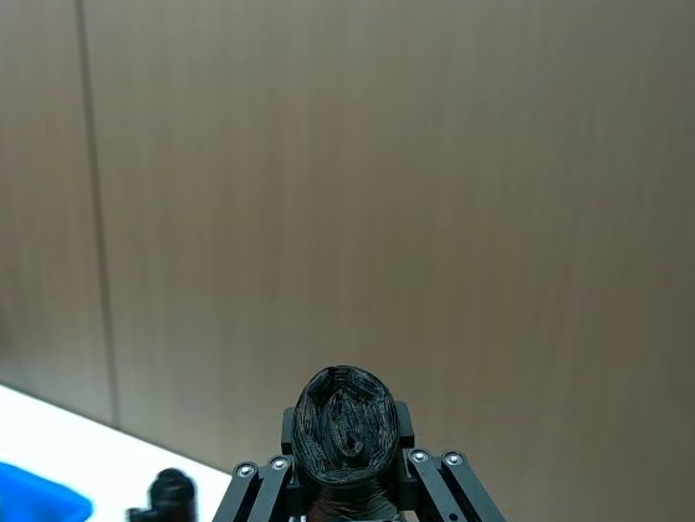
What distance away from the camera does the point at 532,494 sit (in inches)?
17.88

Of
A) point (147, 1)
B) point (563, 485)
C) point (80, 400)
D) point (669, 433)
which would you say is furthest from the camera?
point (80, 400)

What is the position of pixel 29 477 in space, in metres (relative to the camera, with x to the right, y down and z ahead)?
(-0.330, 0.225, 0.492)

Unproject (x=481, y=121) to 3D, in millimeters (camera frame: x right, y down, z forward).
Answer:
(110, -115, 407)

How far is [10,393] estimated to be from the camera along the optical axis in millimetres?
767

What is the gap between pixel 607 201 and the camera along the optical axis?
38.0 cm

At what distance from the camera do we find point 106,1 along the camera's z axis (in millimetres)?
539

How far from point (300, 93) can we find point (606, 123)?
0.872 ft

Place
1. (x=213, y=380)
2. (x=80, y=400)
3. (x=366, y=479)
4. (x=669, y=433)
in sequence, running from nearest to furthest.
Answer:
1. (x=366, y=479)
2. (x=669, y=433)
3. (x=213, y=380)
4. (x=80, y=400)

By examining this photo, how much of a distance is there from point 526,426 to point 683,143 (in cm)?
26.3

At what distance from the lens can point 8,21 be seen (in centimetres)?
60.7

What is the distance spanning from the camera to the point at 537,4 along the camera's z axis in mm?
372

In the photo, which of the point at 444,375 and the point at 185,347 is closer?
the point at 444,375

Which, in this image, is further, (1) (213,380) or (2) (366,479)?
(1) (213,380)

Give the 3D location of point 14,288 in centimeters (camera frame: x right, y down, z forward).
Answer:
(-50.3, 4.2, 72.1)

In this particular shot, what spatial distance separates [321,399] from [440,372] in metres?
0.343

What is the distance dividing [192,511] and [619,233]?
390 mm

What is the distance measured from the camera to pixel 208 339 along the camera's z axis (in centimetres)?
58.5

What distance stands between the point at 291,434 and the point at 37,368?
2.515 ft

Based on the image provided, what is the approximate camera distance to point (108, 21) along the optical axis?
0.544 metres

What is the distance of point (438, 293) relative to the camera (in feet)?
1.486

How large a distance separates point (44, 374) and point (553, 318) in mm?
729

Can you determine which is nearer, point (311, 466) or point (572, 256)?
point (311, 466)
